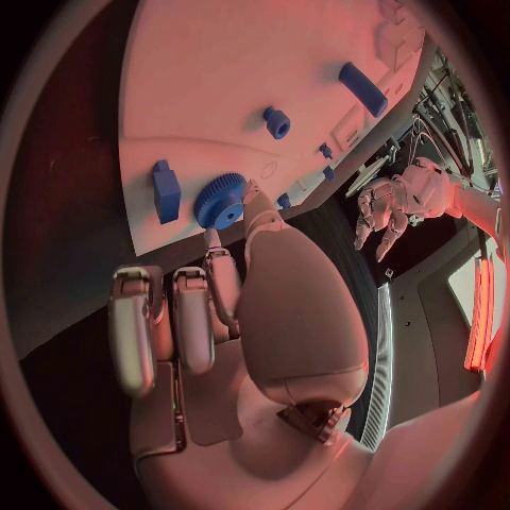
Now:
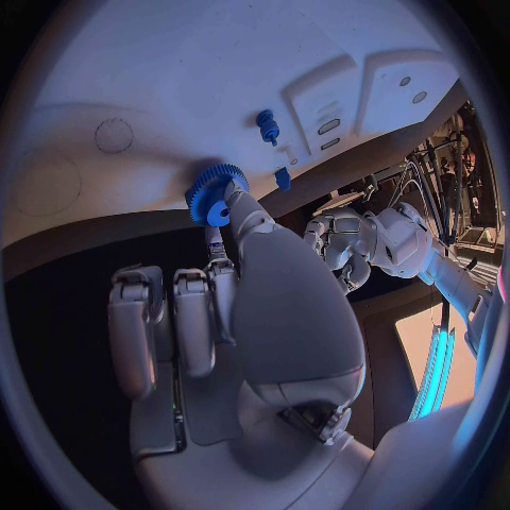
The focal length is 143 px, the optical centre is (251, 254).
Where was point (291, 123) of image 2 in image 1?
[333, 142]
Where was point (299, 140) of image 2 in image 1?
[336, 147]
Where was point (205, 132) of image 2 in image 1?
[300, 160]
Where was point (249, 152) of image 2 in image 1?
[313, 164]
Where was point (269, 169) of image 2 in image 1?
[318, 170]
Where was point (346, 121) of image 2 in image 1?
[360, 126]
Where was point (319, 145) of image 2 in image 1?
[347, 145]
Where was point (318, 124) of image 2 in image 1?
[346, 137]
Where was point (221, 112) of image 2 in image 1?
[308, 150]
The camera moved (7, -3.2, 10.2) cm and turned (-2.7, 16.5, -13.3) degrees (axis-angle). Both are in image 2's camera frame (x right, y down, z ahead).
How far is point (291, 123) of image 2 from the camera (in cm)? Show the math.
Match in image 1: (333, 142)
Lens distortion: too large to triangulate
Estimated depth ≈ 10.0 cm
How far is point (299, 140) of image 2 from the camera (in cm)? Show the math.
Match in image 1: (336, 147)
Lens distortion: too large to triangulate
Estimated depth ≈ 12.8 cm
